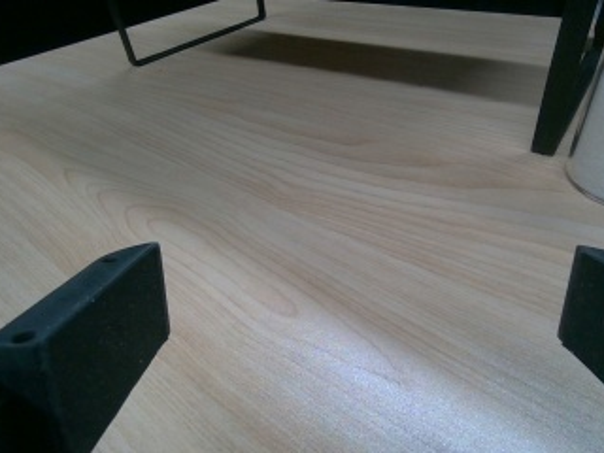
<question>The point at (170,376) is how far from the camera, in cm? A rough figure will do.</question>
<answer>approx. 14 centimeters</answer>
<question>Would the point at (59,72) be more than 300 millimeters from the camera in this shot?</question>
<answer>yep</answer>
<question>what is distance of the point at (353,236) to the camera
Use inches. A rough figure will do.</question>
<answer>approx. 7 inches</answer>
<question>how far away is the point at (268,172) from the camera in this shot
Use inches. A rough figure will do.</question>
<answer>approx. 9 inches</answer>
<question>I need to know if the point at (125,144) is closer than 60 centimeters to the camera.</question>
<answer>yep</answer>
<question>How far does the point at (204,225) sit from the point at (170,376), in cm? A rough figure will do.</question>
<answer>approx. 8 centimeters</answer>
